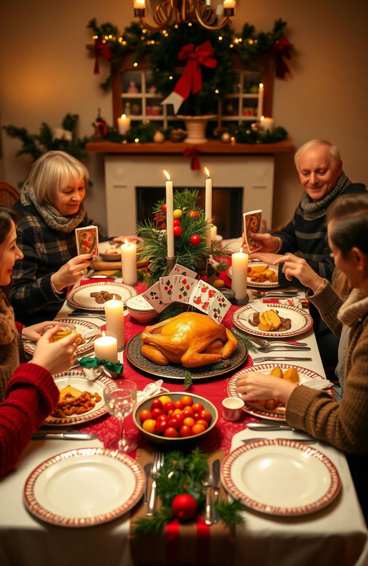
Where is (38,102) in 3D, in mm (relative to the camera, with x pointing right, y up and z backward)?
(-1294, 1612, -4805)

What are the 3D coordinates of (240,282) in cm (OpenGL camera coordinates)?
(24, 0, -227)

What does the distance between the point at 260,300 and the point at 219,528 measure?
127 cm

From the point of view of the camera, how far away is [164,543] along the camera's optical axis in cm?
111

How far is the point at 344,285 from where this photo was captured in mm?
1935

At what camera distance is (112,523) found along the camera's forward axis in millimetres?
1109

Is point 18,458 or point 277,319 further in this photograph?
point 277,319

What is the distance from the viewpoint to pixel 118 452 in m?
1.28

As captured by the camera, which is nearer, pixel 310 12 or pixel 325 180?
pixel 325 180

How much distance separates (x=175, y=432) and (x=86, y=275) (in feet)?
4.89

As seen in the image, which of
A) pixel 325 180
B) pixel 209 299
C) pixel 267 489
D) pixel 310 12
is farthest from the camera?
pixel 310 12

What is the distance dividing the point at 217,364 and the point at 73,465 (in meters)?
0.59

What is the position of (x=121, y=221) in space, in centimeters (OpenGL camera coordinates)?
(-56, 55, -488)

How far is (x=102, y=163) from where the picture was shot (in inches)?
197

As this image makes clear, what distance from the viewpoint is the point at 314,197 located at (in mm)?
2713

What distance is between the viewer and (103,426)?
143 centimetres

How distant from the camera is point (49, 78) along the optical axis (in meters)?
4.74

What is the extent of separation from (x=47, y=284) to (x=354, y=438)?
4.74 feet

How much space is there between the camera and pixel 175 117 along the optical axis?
4.75 meters

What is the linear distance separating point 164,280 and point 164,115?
327cm

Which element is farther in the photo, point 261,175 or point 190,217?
point 261,175

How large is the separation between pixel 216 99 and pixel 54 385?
386 cm

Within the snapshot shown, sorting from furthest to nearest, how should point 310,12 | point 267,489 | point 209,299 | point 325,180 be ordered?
point 310,12 > point 325,180 > point 209,299 > point 267,489
